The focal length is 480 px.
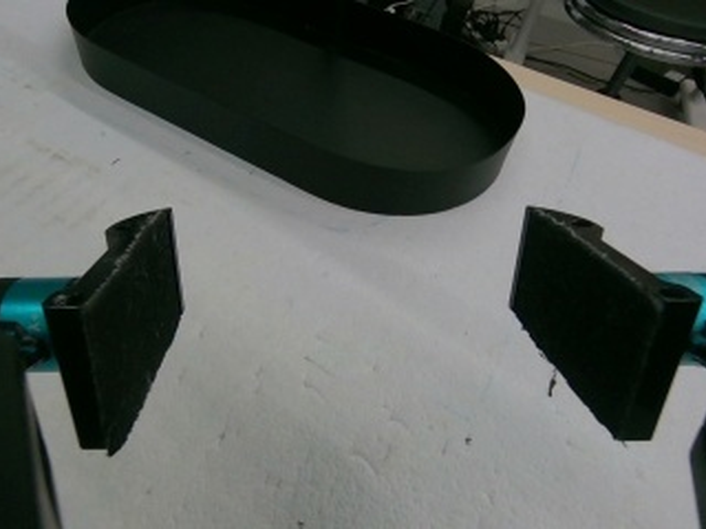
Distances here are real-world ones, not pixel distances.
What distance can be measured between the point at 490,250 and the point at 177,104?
0.593ft

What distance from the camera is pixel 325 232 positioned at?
0.754ft

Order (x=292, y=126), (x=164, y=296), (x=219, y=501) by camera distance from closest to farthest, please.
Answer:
(x=164, y=296) < (x=219, y=501) < (x=292, y=126)

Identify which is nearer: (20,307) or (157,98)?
(20,307)

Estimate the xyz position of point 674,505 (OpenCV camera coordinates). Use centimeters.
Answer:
(10.8, 8.2, 17.3)

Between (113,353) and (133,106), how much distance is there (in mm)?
243

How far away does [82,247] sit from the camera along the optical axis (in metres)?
0.20

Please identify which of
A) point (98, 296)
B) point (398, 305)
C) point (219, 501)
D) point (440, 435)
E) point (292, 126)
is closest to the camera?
point (98, 296)

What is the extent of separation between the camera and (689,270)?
251mm

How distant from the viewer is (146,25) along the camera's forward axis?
338mm

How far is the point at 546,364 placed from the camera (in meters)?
0.20

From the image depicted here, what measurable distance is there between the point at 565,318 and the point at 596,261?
0.044 feet

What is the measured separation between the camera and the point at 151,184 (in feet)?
0.77

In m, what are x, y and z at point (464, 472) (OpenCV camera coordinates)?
(0.038, 0.071, 0.167)

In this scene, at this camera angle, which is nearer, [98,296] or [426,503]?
[98,296]

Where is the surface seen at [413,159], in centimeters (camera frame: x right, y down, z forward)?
(3.4, -6.0, 27.8)

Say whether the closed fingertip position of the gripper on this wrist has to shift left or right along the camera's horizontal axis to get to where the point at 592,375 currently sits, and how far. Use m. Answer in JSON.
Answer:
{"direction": "right", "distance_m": 0.044}

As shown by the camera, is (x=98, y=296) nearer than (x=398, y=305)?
Yes

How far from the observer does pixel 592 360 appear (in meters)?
0.09

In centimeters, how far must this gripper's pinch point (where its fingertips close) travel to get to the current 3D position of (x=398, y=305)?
9.9

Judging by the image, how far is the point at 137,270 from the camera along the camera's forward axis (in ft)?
0.28

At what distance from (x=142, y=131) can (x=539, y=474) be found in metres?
0.25

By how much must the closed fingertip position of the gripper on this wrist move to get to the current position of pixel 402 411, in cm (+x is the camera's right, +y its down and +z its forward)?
(2.0, 4.7, 6.6)

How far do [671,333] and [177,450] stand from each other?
0.14 meters

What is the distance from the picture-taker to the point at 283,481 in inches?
6.12

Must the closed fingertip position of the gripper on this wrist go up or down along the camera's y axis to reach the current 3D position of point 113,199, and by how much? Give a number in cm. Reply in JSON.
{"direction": "up", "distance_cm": 3.8}

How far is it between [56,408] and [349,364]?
0.349ft
